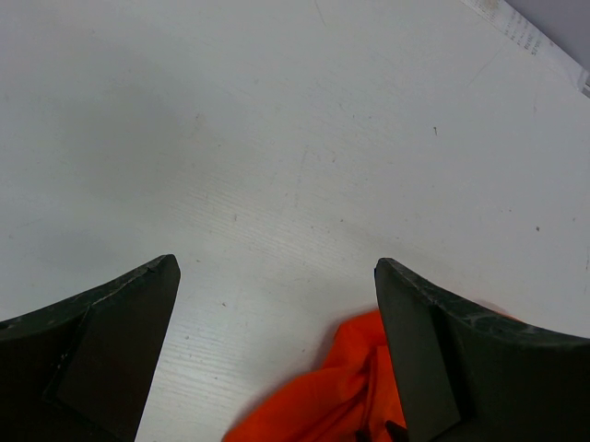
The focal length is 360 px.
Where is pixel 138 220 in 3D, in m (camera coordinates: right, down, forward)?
(-0.131, -0.003, 0.315)

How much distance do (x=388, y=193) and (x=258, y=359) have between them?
22.3 centimetres

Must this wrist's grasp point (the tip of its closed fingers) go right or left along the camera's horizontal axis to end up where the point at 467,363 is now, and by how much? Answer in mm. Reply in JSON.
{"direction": "right", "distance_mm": 42}

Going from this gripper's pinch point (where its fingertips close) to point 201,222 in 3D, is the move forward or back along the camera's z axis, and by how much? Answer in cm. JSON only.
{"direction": "forward", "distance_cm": 18.4}

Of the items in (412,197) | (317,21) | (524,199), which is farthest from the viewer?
(524,199)

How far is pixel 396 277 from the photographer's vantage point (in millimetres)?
122

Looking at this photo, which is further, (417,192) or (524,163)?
(524,163)

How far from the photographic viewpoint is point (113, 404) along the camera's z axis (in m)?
0.098

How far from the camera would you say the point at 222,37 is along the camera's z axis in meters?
0.343

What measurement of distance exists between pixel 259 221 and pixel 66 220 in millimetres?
165

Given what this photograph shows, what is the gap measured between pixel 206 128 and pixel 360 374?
27.9cm

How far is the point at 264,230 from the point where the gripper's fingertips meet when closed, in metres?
0.205

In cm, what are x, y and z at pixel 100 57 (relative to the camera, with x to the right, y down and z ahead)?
(-16.1, -14.4, 30.8)

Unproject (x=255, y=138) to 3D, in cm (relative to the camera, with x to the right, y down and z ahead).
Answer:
(-3.1, -8.4, 35.2)

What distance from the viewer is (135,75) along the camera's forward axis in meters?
0.317

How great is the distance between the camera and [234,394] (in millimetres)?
340

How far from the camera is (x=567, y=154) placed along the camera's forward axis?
50.4cm

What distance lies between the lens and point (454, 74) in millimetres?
438

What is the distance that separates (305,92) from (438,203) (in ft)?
0.659

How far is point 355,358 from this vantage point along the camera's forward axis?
34.7 centimetres

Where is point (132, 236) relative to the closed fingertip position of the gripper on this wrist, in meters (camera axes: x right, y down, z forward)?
(-0.130, -0.007, 0.164)

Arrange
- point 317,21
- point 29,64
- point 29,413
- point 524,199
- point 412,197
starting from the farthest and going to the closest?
1. point 524,199
2. point 412,197
3. point 317,21
4. point 29,64
5. point 29,413

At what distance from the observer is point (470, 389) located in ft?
0.237

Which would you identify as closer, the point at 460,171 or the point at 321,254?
the point at 321,254

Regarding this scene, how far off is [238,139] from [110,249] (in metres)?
0.151

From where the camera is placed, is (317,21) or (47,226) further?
(317,21)

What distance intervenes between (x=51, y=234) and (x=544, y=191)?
0.577 m
